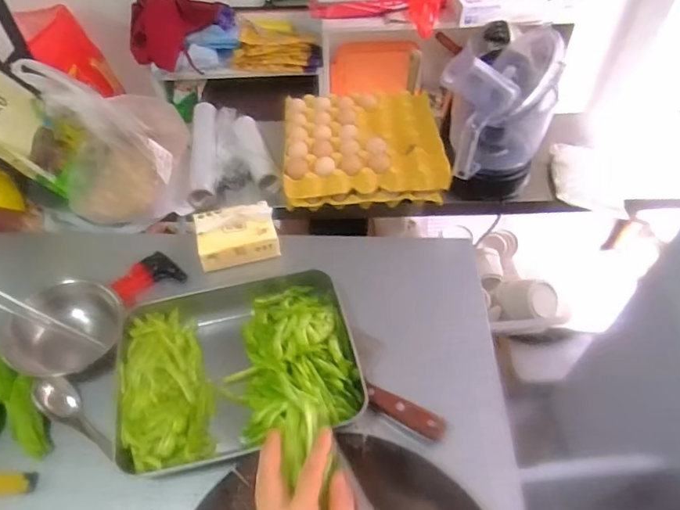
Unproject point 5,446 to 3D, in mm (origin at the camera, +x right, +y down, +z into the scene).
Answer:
(-405, 231, 582)

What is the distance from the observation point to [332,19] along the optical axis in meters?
1.64

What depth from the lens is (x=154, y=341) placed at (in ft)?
2.16

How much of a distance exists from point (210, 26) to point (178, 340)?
52.31 inches

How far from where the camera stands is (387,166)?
0.85 meters

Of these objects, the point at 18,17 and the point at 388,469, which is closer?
the point at 388,469

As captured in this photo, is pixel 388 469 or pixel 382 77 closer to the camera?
pixel 388 469

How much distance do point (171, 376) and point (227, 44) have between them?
1336 millimetres

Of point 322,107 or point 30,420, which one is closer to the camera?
point 30,420

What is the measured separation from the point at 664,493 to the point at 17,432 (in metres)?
0.94

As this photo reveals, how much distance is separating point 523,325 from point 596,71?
0.94 m

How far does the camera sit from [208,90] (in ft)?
6.84

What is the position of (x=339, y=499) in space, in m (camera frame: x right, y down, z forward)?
(-0.001, 0.215, 0.435)

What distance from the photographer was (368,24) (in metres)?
1.61

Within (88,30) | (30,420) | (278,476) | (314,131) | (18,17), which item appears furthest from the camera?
(88,30)

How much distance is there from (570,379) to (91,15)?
1837 mm

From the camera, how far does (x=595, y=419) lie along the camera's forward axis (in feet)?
3.68

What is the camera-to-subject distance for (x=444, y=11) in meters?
1.59

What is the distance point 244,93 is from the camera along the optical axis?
214.7cm

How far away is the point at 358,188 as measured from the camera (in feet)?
2.87

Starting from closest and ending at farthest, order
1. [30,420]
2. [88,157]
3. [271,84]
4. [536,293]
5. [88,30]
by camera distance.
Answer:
[30,420] → [88,157] → [536,293] → [88,30] → [271,84]

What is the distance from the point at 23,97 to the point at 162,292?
0.42 metres

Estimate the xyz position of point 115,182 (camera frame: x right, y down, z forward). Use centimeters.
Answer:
(-38.8, -12.5, 84.0)
